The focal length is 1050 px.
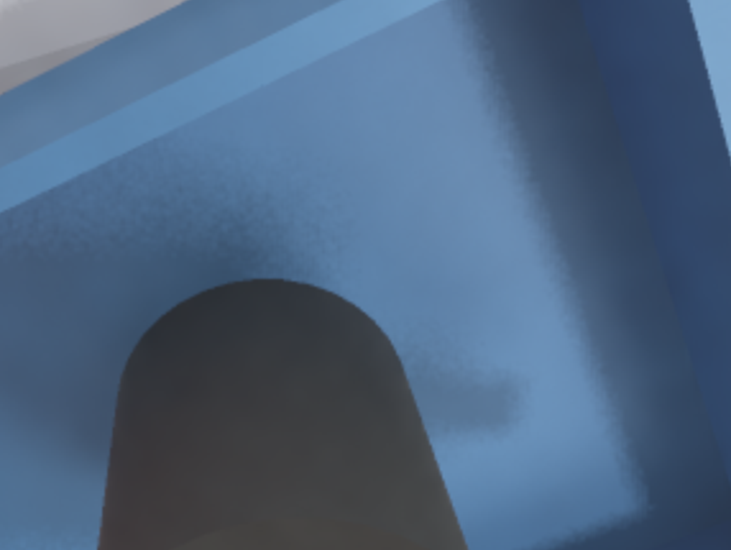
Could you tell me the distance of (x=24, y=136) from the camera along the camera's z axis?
0.346 ft

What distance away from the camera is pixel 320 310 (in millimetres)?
142

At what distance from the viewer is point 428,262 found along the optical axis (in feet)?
0.493

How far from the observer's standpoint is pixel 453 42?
13.8 cm

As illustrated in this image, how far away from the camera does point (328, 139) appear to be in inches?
5.54

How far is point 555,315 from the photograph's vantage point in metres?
0.157

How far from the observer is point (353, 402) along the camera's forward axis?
122 millimetres

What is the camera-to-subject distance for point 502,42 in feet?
0.456

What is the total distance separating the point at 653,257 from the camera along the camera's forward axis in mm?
155
